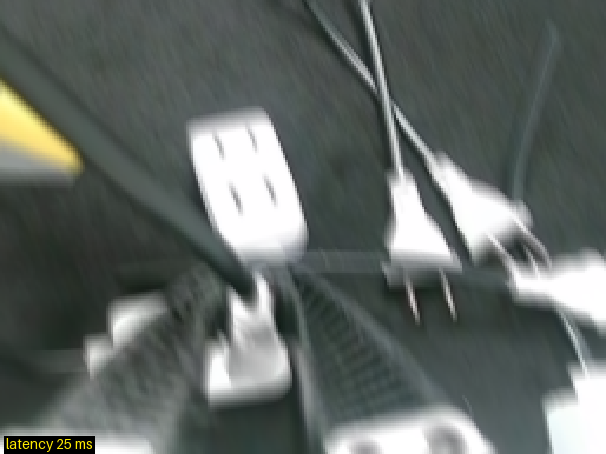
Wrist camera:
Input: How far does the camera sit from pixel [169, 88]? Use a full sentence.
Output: The z-distance from the camera to pixel [169, 88] is 20.1 centimeters.
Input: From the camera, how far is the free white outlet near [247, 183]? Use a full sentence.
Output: The distance from the camera to the free white outlet near [247, 183] comes out to 16.6 centimeters.
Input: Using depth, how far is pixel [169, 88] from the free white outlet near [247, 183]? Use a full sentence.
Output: Pixel [169, 88] and the free white outlet near [247, 183] sit about 6.5 centimeters from each other.
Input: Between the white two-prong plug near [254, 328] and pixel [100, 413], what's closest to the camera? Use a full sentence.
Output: Of the white two-prong plug near [254, 328] and pixel [100, 413], the shallower in depth is pixel [100, 413].
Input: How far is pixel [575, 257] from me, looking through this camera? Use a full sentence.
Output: Pixel [575, 257] lies at roughly 19.3 centimeters from the camera.
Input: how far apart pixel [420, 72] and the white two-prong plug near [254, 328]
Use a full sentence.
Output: Pixel [420, 72] and the white two-prong plug near [254, 328] are 15.1 centimeters apart.
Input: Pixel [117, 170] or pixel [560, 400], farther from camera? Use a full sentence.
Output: Between pixel [560, 400] and pixel [117, 170], the one that lies farther from the camera is pixel [560, 400].
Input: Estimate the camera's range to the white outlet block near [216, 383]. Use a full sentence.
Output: Measured from the camera, the white outlet block near [216, 383] is 14.8 centimeters away.
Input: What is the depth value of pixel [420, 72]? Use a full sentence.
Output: From the viewpoint of this photo, pixel [420, 72] is 22.2 centimeters away.
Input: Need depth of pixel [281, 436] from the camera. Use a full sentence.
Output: From the lens, pixel [281, 436] is about 15.3 centimeters away.
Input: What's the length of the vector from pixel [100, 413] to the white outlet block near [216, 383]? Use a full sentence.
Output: distance from pixel [100, 413] to the white outlet block near [216, 383] is roughly 6.7 centimeters
